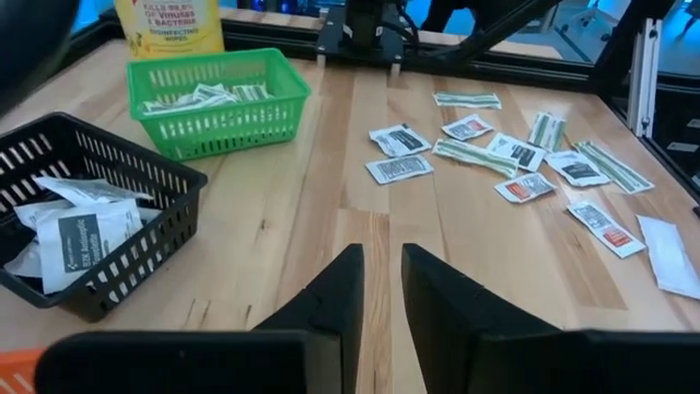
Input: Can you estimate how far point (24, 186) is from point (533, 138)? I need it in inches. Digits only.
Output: 19.4
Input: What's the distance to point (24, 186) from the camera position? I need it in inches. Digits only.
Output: 10.7
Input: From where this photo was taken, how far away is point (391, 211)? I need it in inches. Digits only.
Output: 12.3
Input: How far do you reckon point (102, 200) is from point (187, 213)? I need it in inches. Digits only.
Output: 2.6
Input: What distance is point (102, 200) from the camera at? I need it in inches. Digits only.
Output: 9.8
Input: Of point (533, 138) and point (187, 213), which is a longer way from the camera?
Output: point (533, 138)
